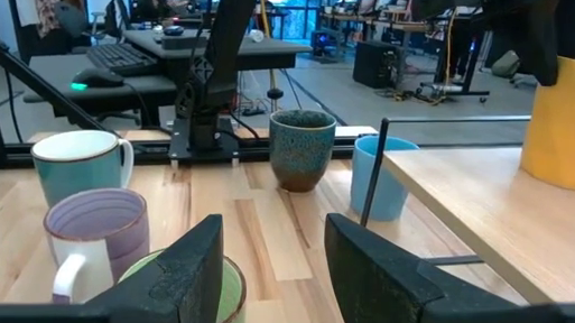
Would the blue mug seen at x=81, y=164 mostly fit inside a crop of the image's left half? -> yes
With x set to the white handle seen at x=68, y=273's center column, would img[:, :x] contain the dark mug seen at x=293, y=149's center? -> no
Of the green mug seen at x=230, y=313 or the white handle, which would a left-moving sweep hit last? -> the white handle
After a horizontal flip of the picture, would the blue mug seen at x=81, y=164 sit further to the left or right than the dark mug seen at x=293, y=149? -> right
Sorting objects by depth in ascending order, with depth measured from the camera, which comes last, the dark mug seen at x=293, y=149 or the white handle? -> the dark mug
